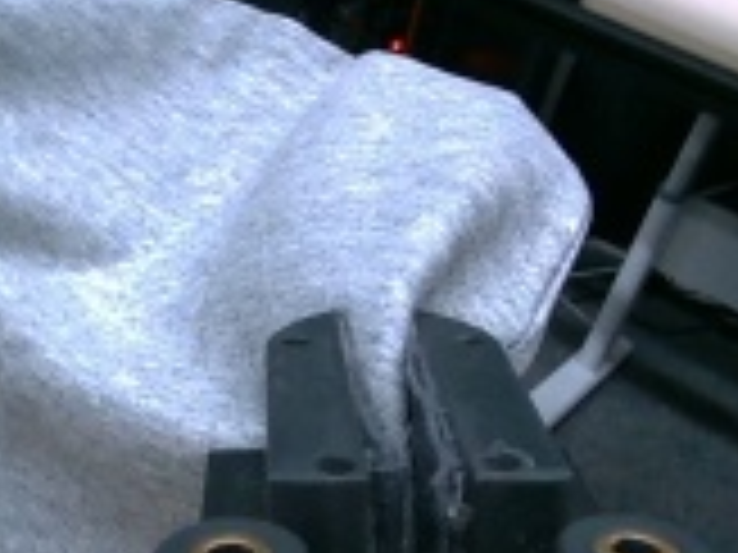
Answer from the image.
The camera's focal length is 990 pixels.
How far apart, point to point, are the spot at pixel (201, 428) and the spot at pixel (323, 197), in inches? 2.2 in
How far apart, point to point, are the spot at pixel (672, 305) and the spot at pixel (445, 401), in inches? 82.2 in
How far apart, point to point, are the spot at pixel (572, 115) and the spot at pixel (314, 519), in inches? 79.4 in
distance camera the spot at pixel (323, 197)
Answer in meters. 0.167 m
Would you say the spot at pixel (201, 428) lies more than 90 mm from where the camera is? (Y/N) Y
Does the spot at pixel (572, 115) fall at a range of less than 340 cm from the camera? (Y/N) Y
